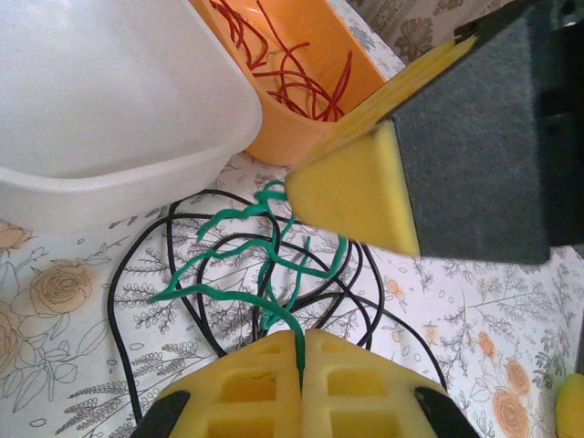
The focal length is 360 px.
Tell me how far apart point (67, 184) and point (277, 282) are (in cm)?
14.2

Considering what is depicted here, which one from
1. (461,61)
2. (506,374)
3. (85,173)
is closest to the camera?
(461,61)

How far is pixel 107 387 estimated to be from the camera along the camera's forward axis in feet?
0.553

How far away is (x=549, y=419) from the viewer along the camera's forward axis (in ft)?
0.997

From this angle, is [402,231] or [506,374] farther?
[506,374]

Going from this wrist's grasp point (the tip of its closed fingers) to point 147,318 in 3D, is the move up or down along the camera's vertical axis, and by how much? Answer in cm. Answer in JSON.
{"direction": "down", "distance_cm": 1.9}

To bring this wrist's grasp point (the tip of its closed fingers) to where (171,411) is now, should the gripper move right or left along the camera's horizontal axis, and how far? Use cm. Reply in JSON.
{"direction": "left", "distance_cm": 2.2}

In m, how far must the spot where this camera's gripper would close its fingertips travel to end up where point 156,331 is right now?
0.128

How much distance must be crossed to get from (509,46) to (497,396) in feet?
1.007

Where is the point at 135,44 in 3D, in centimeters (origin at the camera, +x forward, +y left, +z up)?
(28.7, 13.0, 14.3)

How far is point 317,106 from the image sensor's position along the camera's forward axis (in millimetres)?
372

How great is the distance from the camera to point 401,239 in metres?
0.086

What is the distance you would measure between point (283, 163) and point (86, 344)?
0.187 metres

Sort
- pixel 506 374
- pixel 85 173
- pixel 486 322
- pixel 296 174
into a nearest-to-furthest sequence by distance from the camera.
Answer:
1. pixel 296 174
2. pixel 85 173
3. pixel 506 374
4. pixel 486 322

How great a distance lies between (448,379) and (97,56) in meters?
0.366

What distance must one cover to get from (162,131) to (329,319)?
182mm

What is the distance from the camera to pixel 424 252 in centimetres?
8.7

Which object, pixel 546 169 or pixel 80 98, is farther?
pixel 80 98

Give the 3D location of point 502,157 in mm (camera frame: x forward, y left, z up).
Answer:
(79, -46, 14)

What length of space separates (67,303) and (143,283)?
0.038 meters

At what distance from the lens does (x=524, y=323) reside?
0.359 meters

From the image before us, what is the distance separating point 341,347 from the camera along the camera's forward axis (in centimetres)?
8.0

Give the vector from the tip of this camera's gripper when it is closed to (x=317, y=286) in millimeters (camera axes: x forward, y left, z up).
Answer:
(165, -14, -14)

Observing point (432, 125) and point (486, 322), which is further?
point (486, 322)

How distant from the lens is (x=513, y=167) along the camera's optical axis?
0.080 m

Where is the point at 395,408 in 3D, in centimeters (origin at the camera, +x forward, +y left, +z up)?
(5.8, -1.7, -3.1)

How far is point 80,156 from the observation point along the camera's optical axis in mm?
219
